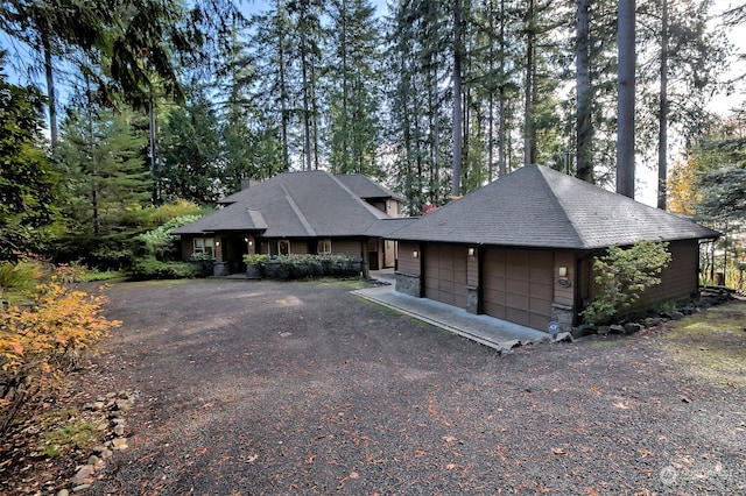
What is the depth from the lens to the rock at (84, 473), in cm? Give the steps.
Edge pixels: (73, 477), (93, 477)
Actual span across the view ≈ 21.4 cm
Span in the image = 93 − 73 = 20 px
Focal length ≈ 330 px
Depth = focal length × actual span / span in the image = 330 × 21.4 / 20 = 353.1 cm
